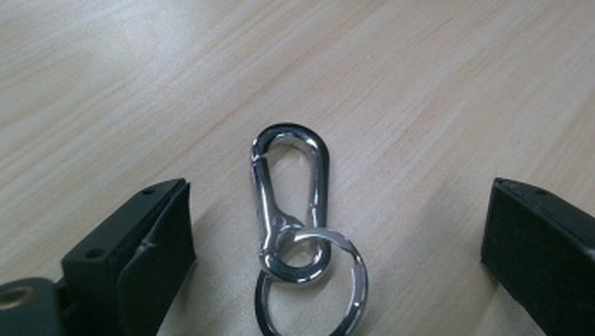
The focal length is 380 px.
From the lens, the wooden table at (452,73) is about 13.4 cm away.
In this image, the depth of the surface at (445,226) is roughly 10.6 cm.
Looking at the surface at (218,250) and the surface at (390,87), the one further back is the surface at (390,87).
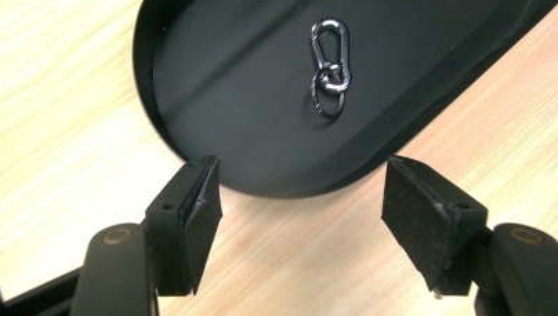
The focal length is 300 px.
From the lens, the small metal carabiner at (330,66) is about 18.7 cm away.
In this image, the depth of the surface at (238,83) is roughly 18.0 cm.
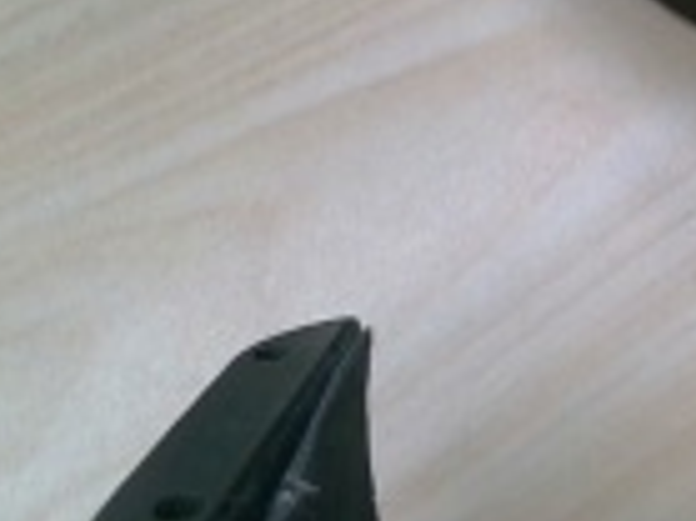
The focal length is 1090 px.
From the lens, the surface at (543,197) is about 16.0 cm away.
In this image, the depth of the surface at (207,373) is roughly 15.8 cm.
